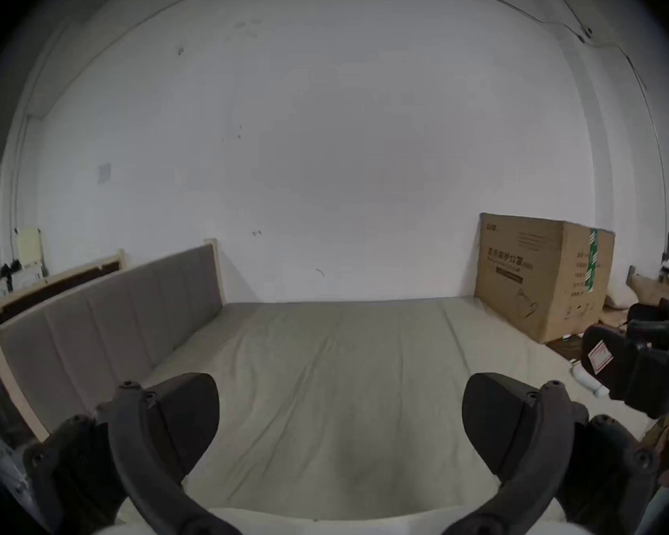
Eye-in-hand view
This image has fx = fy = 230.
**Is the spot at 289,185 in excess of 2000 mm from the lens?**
no

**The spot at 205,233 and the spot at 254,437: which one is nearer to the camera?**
spot at 254,437

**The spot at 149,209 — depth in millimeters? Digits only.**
1124

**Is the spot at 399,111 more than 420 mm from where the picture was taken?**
yes

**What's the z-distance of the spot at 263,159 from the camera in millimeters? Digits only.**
1064

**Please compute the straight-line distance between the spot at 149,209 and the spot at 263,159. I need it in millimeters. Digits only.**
859

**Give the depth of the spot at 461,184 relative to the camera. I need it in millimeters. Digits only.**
1066

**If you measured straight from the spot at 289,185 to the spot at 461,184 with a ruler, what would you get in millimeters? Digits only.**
928

